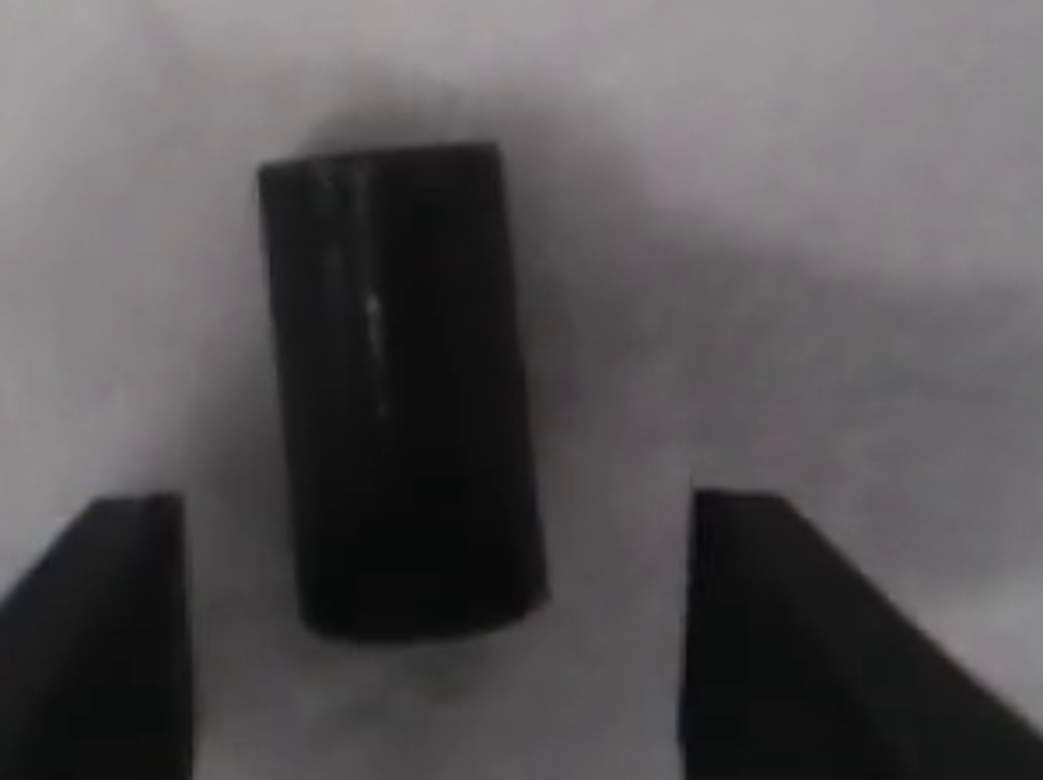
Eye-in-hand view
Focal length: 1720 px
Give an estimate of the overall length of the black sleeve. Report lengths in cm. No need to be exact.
3 centimetres
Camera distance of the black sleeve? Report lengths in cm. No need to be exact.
11 centimetres
